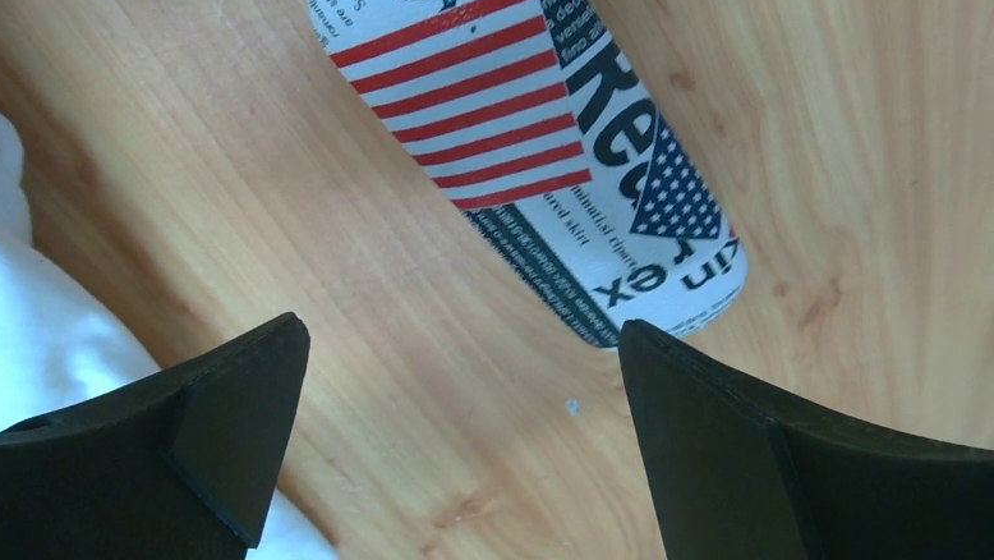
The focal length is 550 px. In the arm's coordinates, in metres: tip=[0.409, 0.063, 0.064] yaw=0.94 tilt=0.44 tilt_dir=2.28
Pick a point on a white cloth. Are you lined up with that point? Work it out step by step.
White cloth: pixel (21, 348)
Where the gripper would land: (446, 247)
Gap right in the picture ≈ -0.122 m
Gap up in the picture ≈ -0.009 m
Picture right, in the arm's axes = (cos(yaw), sin(yaw)) = (cos(0.94), sin(0.94)) = (0.590, 0.808)
Picture up, in the arm's axes = (-sin(yaw), cos(yaw)) = (-0.808, 0.590)
Move = gap right · picture right + gap up · picture up = -0.122 · (0.590, 0.808) + (-0.009) · (-0.808, 0.590) = (-0.065, -0.104) m
Target = tip + move = (0.409, 0.063) + (-0.065, -0.104) = (0.344, -0.041) m
Distance to move = √((-0.065)² + (-0.104)²) = 0.123 m
Lined up (within 0.02 m)? 0.123 ≥ 0.02, so no
